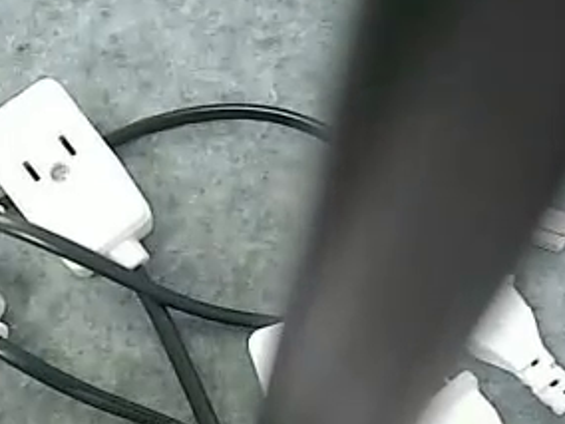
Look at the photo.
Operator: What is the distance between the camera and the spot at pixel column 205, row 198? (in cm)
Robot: I'd say 26.9 cm.
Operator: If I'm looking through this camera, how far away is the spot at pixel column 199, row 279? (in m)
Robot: The camera is 0.257 m from the spot at pixel column 199, row 279.
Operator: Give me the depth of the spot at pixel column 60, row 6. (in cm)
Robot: About 30.3 cm.
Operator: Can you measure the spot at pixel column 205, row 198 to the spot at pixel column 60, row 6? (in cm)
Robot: It's about 8.7 cm.
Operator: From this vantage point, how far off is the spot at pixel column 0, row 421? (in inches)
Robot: Depth: 9.5 in.
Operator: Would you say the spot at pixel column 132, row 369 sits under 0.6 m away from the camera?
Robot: Yes
